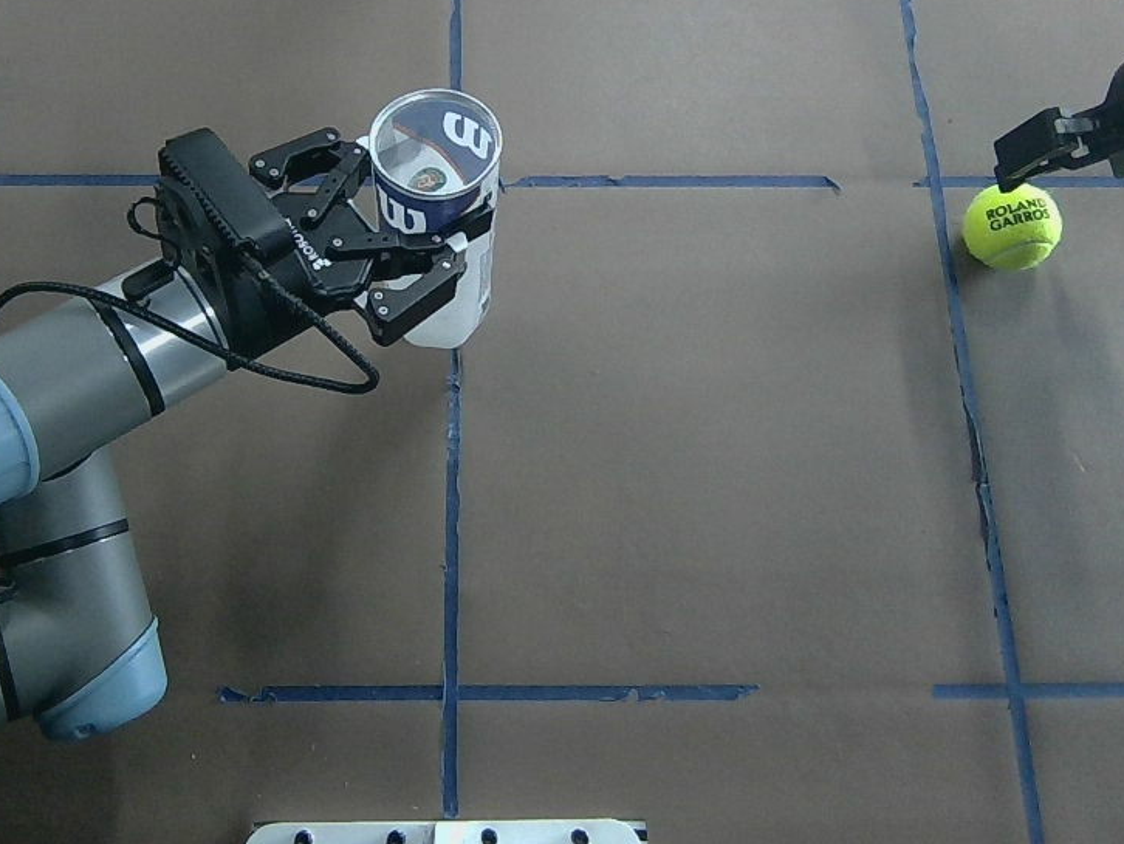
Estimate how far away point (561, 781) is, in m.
0.735
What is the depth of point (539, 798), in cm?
73.2
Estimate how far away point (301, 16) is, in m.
0.952
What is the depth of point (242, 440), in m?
0.821
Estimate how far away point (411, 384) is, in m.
0.834
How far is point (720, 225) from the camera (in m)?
0.890
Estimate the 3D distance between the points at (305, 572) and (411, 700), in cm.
11.8
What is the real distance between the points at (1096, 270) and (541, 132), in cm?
46.2
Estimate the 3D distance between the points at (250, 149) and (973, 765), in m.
0.711
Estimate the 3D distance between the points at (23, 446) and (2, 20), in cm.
56.4
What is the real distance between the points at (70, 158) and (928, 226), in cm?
71.0
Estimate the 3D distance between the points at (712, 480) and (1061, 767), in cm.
29.9
